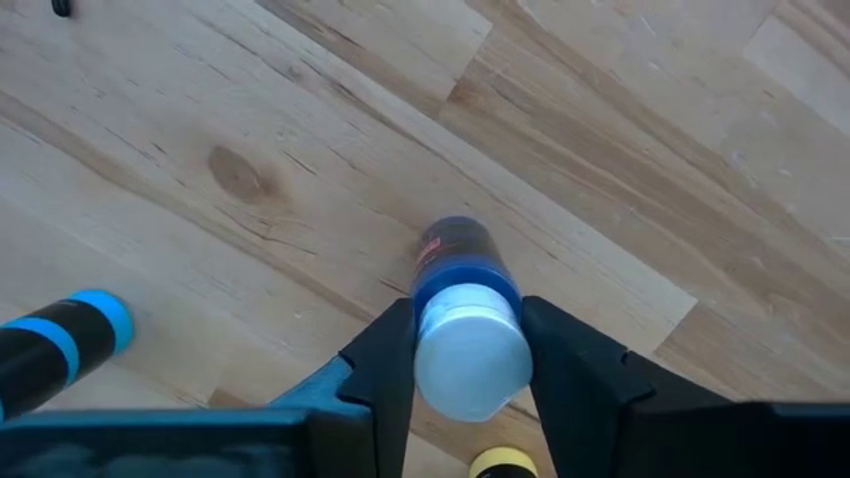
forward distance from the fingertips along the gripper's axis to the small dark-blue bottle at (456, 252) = 1 inch
